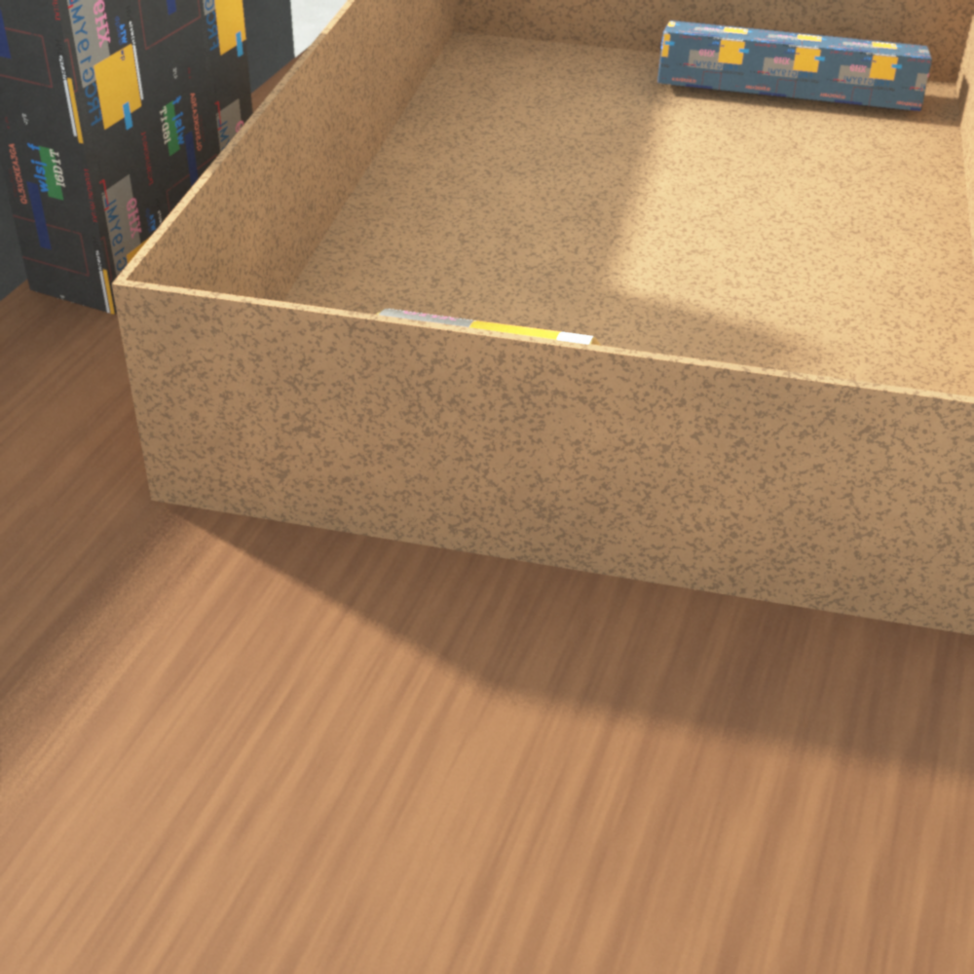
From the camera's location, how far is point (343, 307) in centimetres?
78.7

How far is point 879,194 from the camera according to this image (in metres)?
0.903

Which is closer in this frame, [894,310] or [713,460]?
[713,460]

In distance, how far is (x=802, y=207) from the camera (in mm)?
887

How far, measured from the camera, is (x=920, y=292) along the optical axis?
81.0 cm

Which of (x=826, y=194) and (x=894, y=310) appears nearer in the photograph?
(x=894, y=310)

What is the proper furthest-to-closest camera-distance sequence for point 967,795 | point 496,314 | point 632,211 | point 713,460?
point 632,211 → point 496,314 → point 713,460 → point 967,795

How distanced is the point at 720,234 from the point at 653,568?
1.050 feet

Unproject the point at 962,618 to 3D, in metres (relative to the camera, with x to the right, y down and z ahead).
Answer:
(0.205, 0.057, 0.594)

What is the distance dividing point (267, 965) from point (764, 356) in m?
0.434

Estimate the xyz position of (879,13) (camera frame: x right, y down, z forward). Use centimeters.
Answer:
(29.2, -35.2, 102.3)

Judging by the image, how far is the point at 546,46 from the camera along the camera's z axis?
1.085 meters

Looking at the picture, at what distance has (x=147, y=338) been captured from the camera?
1.956 feet

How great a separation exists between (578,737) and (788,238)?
427 mm

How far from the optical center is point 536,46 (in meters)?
1.084

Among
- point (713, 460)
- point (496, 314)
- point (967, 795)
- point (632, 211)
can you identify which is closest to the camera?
point (967, 795)

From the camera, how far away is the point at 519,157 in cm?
93.6

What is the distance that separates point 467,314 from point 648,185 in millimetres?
198

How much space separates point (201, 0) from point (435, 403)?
1.096 feet

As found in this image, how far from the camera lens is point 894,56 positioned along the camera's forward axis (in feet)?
3.182

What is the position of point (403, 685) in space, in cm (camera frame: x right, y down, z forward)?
(-3.5, 8.2, 57.0)

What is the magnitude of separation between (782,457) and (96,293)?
0.415m
